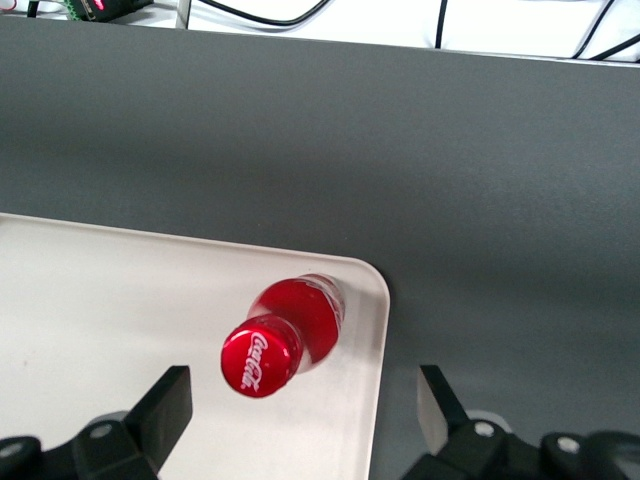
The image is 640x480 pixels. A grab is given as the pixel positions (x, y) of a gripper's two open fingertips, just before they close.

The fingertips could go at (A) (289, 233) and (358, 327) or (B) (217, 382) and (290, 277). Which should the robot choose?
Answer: B

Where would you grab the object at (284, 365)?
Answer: [[230, 304], [312, 382]]

